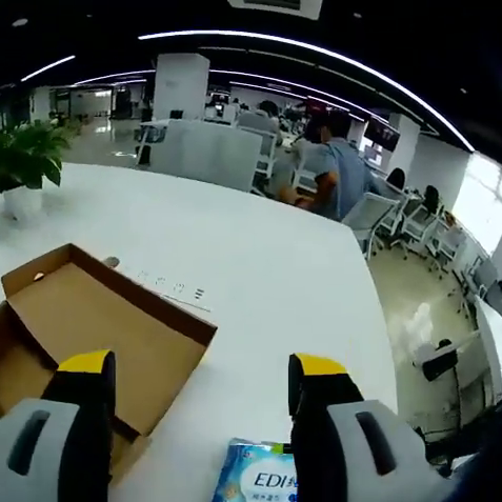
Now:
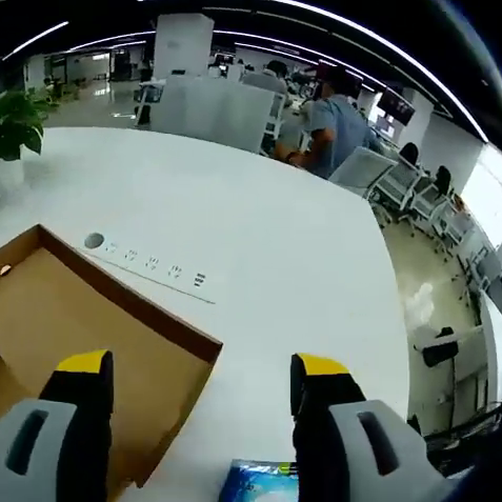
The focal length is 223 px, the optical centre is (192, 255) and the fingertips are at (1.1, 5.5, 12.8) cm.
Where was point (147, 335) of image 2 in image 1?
[158, 327]
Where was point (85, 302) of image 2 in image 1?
[110, 303]
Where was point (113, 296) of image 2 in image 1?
[133, 298]
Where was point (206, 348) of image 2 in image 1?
[204, 333]
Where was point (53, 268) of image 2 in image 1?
[81, 278]
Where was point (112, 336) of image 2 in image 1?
[131, 326]
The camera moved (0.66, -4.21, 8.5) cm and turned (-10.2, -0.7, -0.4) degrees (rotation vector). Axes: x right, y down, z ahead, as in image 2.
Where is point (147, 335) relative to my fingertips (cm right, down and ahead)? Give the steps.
Same point in image 1: (158, 327)
Lens distortion: small
Without the rotation = (158, 327) rotated by (10.2, 0.7, 0.4) degrees = (162, 285)
Parallax in y = 285 - 335 = -50 px
Pixels from centre = 285 - 255 = 30 px
Depth = (focal length * move down - pixels from centre * move ahead) / parallax = (223 * (-4.21) - 30 * 8.5) / (-50) = (-938.83 - 255) / (-50) = -1193.83 / (-50) = 23.9 cm
Right of the camera ~ -5.1 cm
Down from the camera ~ 9.1 cm
From the fingertips = (right, down, depth) - fingertips = (-5.1, 9.1, 23.9) - (1.1, 5.5, 12.8) = (-6.2, 3.6, 11.1) cm
Is that point where the fingertips would close? no
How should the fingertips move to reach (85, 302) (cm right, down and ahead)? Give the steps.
Same point in image 1: (110, 303)
Lens distortion: noticeable, but triangulation still works here
Without the rotation = (110, 303) rotated by (10.2, 0.7, 0.4) degrees = (115, 262)
Parallax in y = 262 - 302 = -40 px
Pixels from centre = 262 - 255 = 7 px
Depth = (focal length * move down - pixels from centre * move ahead) / parallax = (223 * (-4.21) - 7 * 8.5) / (-40) = (-938.83 - 59.5) / (-40) = -998.33 / (-40) = 25.0 cm
Right of the camera ~ -13.3 cm
Down from the camera ~ 5.8 cm
From the fingertips = (right, down, depth) - fingertips = (-13.3, 5.8, 25.0) - (1.1, 5.5, 12.8) = (-14.4, 0.3, 12.2) cm
Is that point where the fingertips would close? no
